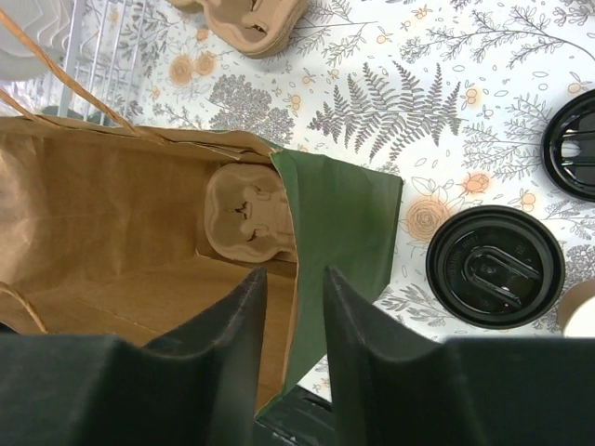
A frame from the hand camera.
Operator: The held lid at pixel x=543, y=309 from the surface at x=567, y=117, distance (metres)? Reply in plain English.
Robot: I can't spot any held lid.
Operator: Can the camera see the moulded cup carrier right now? Reply YES or NO.
Robot: YES
Operator: Along the viewing direction, how far away is the surface at x=67, y=26 (metres)? Reply in plain English.
Robot: The z-distance from the camera to the surface at x=67, y=26 is 0.535 m.
Operator: how far away is the surface at x=434, y=229 from the surface at x=557, y=334
Use metres. Reply in plain English.
Robot: The real-world distance between the surface at x=557, y=334 and the surface at x=434, y=229 is approximately 0.140 m.
Operator: What's the as-the-crow-flies distance from the surface at x=545, y=111 to the loose black lid at pixel x=576, y=144 (metres)? Reply in plain English.
Robot: The surface at x=545, y=111 and the loose black lid at pixel x=576, y=144 sit about 0.038 m from each other.
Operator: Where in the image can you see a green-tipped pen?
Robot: I don't see a green-tipped pen.
